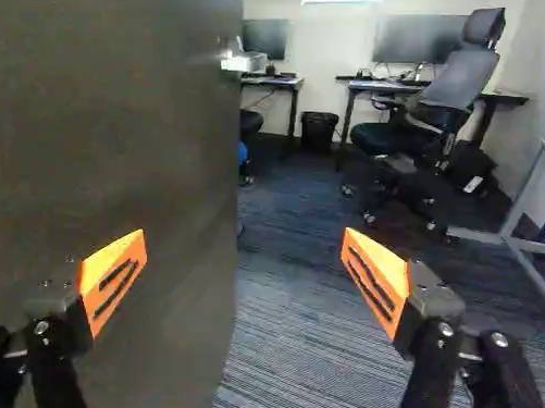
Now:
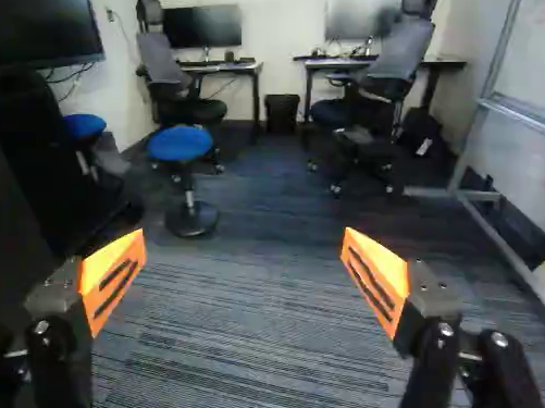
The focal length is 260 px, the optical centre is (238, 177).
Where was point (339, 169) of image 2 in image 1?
[376, 197]
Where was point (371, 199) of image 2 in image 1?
[409, 234]
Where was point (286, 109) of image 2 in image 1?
[323, 128]
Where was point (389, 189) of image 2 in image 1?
[431, 226]
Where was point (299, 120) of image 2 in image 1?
[336, 140]
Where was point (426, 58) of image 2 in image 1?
[486, 89]
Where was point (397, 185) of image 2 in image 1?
[440, 223]
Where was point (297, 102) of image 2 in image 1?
[335, 122]
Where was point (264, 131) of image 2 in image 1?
[298, 148]
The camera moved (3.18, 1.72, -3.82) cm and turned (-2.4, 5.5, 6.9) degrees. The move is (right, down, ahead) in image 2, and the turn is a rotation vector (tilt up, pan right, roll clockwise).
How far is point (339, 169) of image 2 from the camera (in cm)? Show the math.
Match in image 1: (376, 197)
Lens distortion: small
Without the rotation = (376, 197) rotated by (2.4, -5.5, -6.9) degrees = (346, 171)
Parallax in x = 346 - 339 = 7 px, too small to triangulate
Depth ≈ 213.6 cm
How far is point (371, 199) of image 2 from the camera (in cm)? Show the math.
Match in image 1: (409, 234)
Lens distortion: small
Without the rotation = (409, 234) rotated by (2.4, -5.5, -6.9) degrees = (379, 202)
Parallax in x = 379 - 371 = 8 px, too small to triangulate
Depth ≈ 174.3 cm
